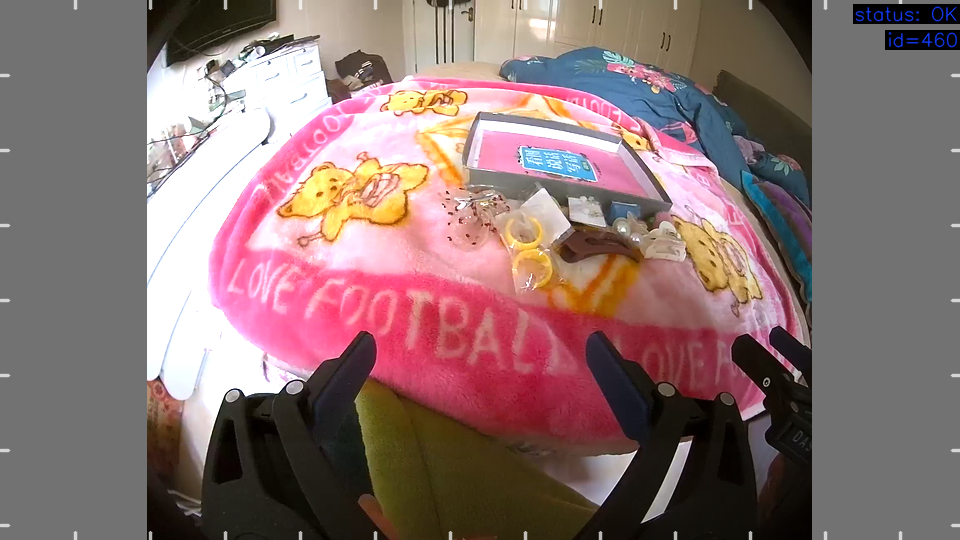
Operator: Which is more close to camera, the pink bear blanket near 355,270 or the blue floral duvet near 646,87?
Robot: When the pink bear blanket near 355,270 and the blue floral duvet near 646,87 are compared by distance to the camera, the closer is the pink bear blanket.
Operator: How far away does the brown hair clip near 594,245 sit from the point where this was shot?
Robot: From the look of it, the brown hair clip near 594,245 is 9.5 in from the camera.
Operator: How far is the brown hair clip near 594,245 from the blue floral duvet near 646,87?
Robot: The estimated distance from the blue floral duvet near 646,87 to the brown hair clip near 594,245 is 25.3 in.
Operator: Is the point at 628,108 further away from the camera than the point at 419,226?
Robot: Yes.
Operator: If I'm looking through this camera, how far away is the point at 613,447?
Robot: Seen from the camera, the point at 613,447 lies at a depth of 5.9 in.
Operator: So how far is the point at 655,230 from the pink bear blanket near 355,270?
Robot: Between the point at 655,230 and the pink bear blanket near 355,270, the distance is 13.1 in.
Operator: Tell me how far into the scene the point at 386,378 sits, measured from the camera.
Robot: From the viewpoint of this photo, the point at 386,378 is 6.8 in away.
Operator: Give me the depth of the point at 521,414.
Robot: The z-distance from the camera to the point at 521,414 is 6.4 in.
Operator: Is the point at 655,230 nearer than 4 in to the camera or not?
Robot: No.
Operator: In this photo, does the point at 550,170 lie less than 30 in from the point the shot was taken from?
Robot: Yes.
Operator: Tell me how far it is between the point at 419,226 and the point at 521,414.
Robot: The vector from the point at 419,226 to the point at 521,414 has a length of 8.0 in.
